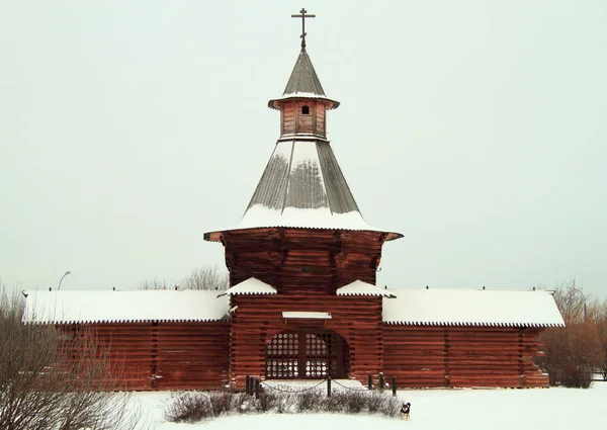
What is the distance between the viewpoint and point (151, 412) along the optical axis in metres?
22.7

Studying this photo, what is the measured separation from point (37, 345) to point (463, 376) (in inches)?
736

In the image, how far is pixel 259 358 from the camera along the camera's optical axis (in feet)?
90.8

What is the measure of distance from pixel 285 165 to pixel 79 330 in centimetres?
891

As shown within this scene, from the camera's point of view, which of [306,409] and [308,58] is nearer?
[306,409]

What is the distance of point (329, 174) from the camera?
3055 centimetres

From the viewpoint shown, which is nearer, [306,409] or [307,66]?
[306,409]

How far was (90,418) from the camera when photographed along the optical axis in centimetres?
1555

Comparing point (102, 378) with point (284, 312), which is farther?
point (284, 312)

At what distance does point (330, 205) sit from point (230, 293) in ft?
15.1

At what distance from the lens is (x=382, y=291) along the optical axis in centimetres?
2844

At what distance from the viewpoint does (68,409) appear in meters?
15.2

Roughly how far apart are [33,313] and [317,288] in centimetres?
1281

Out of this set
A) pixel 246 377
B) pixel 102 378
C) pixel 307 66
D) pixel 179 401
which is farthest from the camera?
pixel 307 66

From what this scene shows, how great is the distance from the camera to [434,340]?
3016cm

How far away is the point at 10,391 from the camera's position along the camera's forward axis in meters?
14.2

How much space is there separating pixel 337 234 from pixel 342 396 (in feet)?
22.0

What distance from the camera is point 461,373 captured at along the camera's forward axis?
30.1 meters

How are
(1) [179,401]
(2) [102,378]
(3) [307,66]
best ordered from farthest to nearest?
(3) [307,66]
(1) [179,401]
(2) [102,378]

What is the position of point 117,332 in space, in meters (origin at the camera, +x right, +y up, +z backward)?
(-6.14, -3.88, -28.81)

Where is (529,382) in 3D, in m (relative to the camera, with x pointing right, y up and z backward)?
(7.94, -5.90, -30.59)

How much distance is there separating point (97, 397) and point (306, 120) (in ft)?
58.1

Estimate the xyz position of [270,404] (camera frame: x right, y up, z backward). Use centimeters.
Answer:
(-84, -483, -2223)
